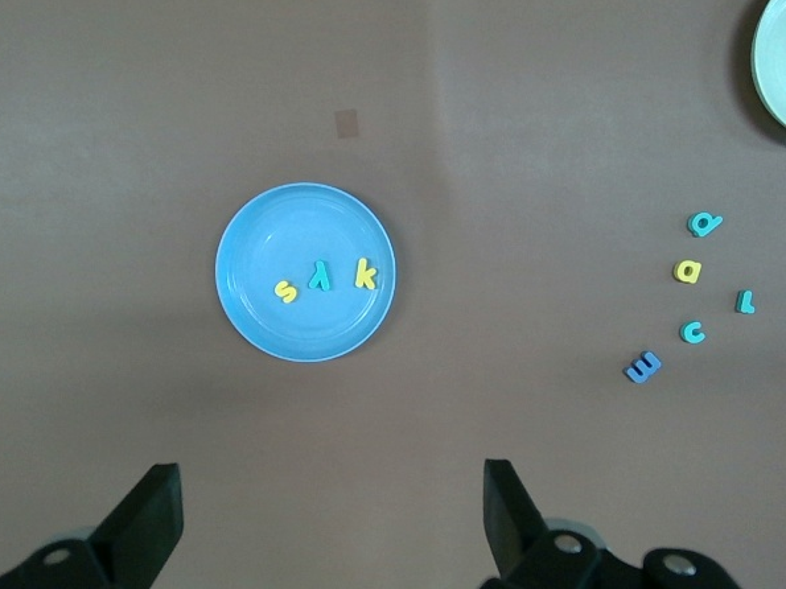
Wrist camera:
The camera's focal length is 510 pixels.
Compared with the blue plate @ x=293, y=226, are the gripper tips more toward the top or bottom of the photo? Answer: bottom
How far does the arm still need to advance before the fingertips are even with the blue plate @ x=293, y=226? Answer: 41.6 centimetres
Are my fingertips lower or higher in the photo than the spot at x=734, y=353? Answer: lower
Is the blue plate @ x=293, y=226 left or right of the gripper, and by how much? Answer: 7.2 centimetres left
